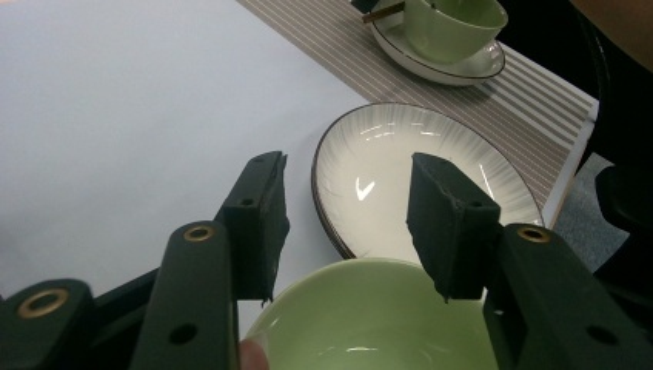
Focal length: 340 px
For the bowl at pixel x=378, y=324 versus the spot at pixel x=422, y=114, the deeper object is the spot at pixel x=422, y=114.
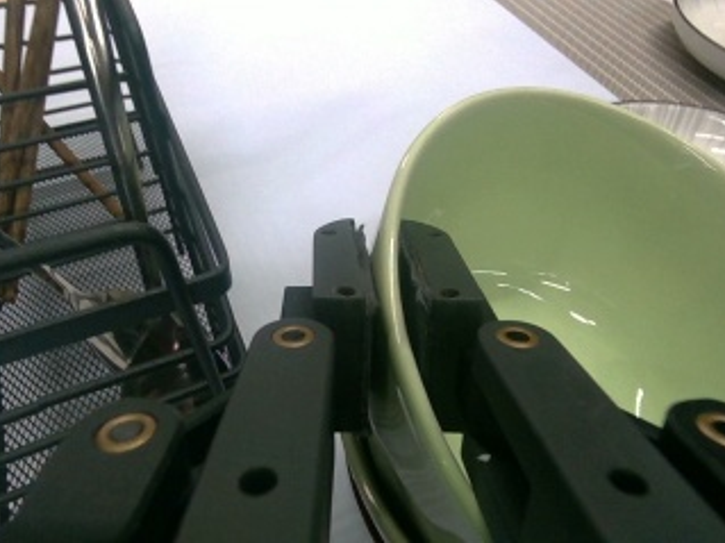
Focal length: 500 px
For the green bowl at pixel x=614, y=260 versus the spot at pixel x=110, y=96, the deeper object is the green bowl at pixel x=614, y=260.
